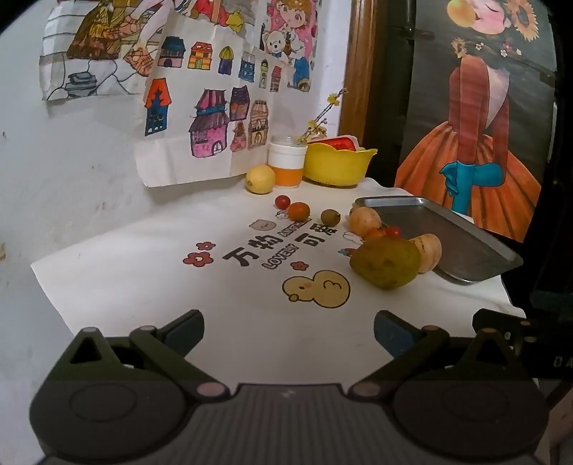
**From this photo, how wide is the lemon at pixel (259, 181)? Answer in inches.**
Approximately 2.2 in.

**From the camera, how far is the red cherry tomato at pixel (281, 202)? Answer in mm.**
I'd estimate 425 mm.

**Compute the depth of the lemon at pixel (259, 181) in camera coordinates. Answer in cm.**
The depth is 47.2 cm.

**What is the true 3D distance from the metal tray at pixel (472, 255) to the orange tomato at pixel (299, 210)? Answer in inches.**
Around 11.1 in.

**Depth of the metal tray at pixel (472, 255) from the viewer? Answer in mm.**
344 mm from the camera.

